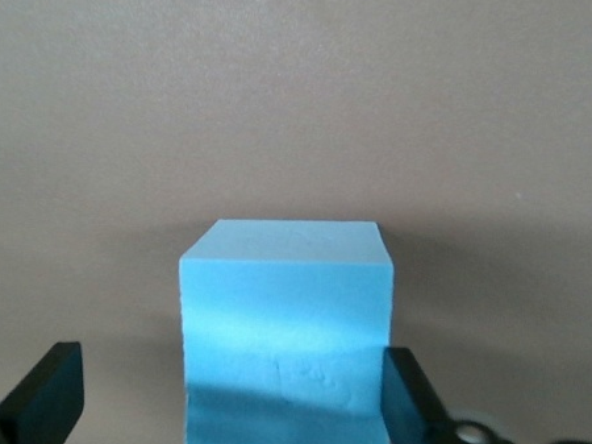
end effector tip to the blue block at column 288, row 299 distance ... 36 mm
